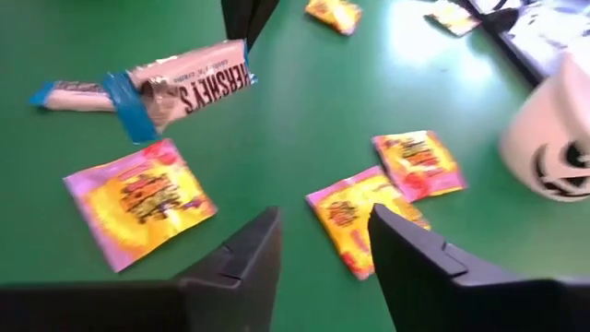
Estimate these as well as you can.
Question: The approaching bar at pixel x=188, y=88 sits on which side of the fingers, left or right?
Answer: left

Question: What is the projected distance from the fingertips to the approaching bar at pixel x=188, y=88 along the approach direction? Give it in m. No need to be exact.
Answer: 0.06 metres

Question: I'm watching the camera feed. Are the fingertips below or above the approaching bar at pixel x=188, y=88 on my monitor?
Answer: below

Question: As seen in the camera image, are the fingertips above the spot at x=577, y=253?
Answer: yes

